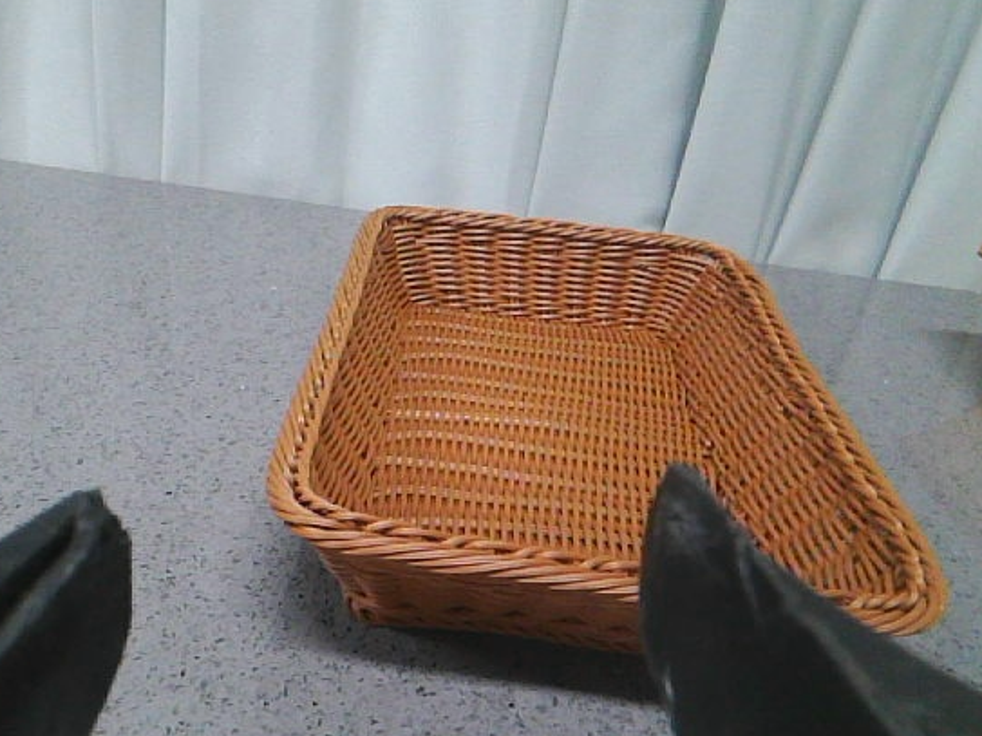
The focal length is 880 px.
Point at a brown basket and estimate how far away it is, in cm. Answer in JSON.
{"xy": [509, 378], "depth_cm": 51.8}
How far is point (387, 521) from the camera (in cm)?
29.9
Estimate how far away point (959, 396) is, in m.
0.585
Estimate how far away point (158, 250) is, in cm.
64.9
